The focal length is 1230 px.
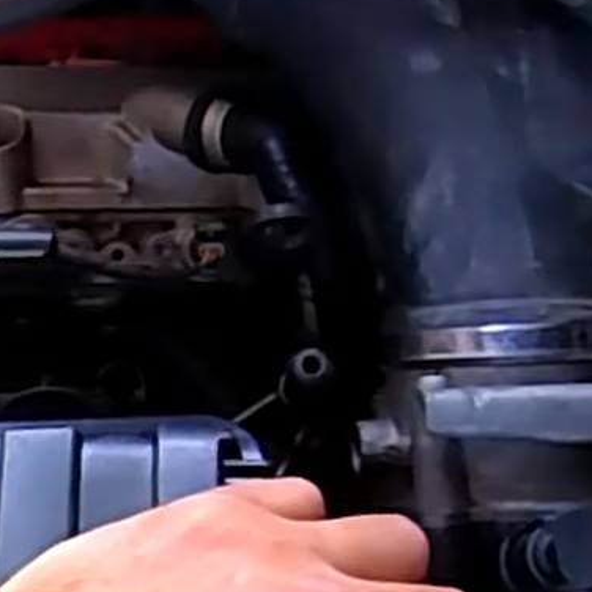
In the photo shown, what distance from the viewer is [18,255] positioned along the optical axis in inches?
15.43

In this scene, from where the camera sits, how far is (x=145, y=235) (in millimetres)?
475

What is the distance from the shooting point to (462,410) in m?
0.368

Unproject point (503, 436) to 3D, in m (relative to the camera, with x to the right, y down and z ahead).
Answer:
(0.061, 0.042, 0.372)

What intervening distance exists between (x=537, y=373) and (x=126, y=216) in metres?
0.177

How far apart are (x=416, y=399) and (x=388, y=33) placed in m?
0.118

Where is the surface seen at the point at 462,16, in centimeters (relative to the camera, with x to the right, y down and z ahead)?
(5.3, -9.0, 40.2)

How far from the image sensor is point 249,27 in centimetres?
43.8

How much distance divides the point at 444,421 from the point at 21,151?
202 millimetres

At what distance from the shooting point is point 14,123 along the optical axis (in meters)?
0.470

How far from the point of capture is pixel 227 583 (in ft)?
0.936

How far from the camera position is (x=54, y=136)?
0.472 meters

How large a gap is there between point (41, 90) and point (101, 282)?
0.270 ft

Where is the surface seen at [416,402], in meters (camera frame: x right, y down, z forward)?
(0.035, 0.032, 0.372)

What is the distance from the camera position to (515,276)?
38.5cm

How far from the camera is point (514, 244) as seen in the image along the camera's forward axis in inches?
15.13

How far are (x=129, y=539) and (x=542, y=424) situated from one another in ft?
0.442
